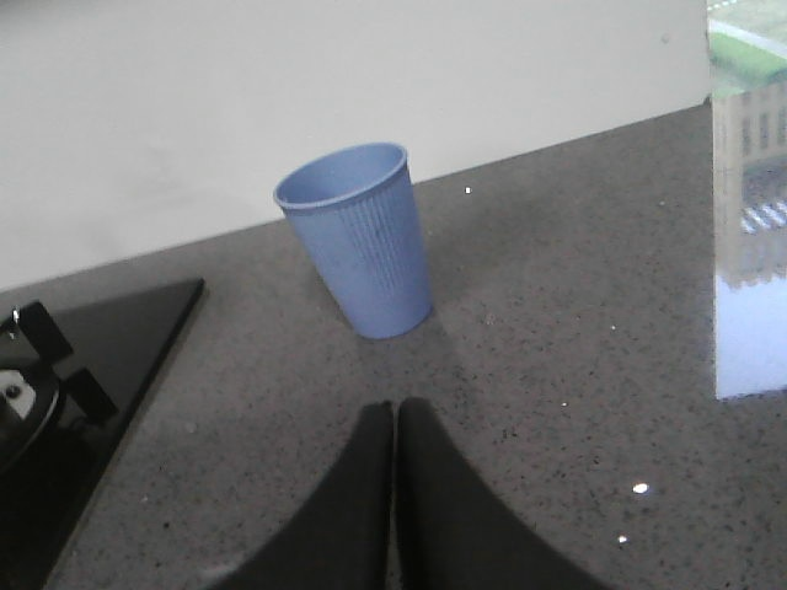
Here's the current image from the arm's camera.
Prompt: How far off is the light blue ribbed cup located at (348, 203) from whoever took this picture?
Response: roughly 31.3 cm

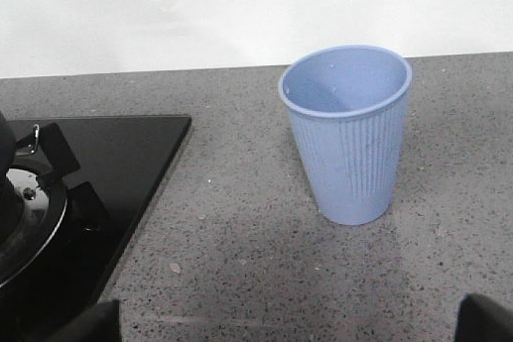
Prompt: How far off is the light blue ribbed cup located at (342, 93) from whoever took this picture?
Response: roughly 34.3 cm

